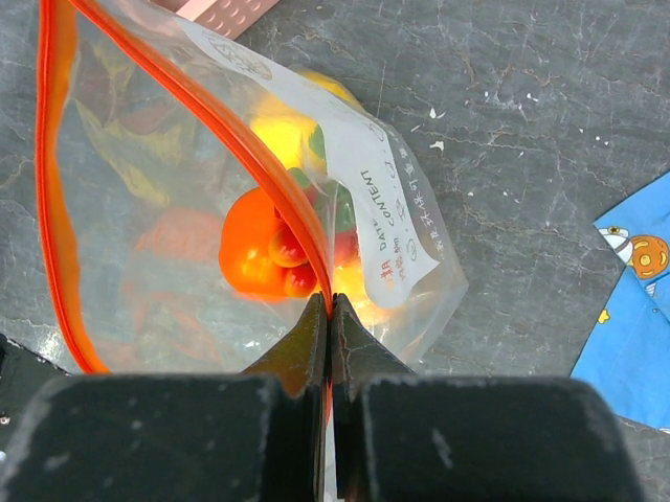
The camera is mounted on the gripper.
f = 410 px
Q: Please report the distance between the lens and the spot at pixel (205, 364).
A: 380 millimetres
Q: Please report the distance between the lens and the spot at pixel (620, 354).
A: 325 millimetres
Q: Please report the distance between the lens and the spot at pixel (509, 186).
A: 319 millimetres
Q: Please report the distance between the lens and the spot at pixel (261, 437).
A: 33 millimetres
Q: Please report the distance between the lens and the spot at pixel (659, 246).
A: 306 millimetres
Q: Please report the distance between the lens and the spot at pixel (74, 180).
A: 369 millimetres
